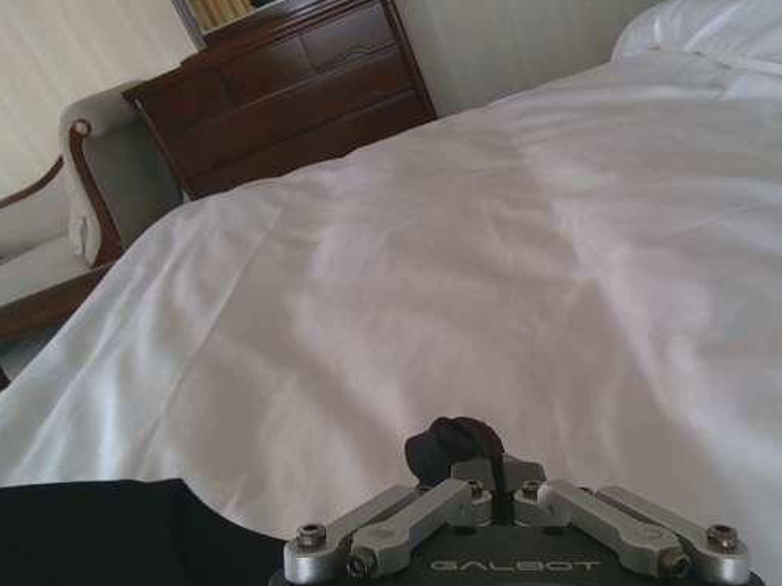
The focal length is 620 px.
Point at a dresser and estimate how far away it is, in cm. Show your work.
Location: (309, 85)
Edge pixels: (158, 142), (409, 49)
Apparent size = sqrt((409 - 158)^2 + (142 - 49)^2) = 268 px
Real size ≈ 113.5 cm
Distance from the camera = focal length * real size / apparent size = 620 * 113.5 / 268 = 262.6 cm
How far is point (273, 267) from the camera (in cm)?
75.8
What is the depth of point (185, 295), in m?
0.771
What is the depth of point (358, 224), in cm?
77.6
